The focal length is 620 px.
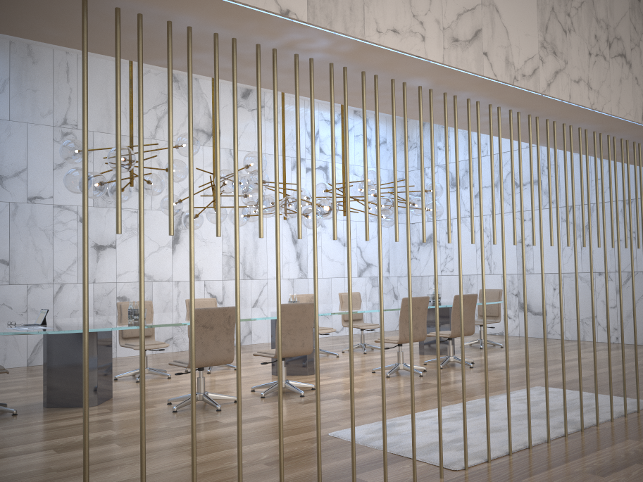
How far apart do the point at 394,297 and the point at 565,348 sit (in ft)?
15.9

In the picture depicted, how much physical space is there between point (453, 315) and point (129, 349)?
5.52 m

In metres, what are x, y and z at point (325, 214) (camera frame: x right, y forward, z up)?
(0.06, 8.11, 0.35)

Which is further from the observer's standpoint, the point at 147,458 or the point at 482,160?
the point at 482,160

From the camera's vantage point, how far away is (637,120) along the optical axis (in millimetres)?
5168

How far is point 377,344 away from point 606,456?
7403 mm

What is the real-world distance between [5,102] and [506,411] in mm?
8435

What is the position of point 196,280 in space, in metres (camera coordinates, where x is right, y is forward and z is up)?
(-2.27, 11.39, -0.72)

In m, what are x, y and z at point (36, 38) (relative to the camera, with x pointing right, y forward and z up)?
(-1.44, 3.19, 1.02)

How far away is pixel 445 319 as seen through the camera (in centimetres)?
984

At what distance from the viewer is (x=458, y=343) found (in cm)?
1136

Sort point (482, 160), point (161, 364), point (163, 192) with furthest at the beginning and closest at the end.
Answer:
1. point (482, 160)
2. point (163, 192)
3. point (161, 364)

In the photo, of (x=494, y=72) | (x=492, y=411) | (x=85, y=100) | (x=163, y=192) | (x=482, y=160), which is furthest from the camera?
(x=482, y=160)

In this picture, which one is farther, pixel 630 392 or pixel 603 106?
pixel 630 392

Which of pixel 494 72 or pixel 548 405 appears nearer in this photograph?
pixel 494 72

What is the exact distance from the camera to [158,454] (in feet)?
14.9

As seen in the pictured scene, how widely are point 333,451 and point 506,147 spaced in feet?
31.7

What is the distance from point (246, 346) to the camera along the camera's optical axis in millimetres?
11695

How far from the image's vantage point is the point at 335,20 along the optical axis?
3.16 meters

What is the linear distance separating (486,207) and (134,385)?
27.3 feet

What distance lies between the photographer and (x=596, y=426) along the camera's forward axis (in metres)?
5.04

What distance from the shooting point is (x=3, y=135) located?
9.55 m

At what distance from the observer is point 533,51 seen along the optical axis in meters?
4.26
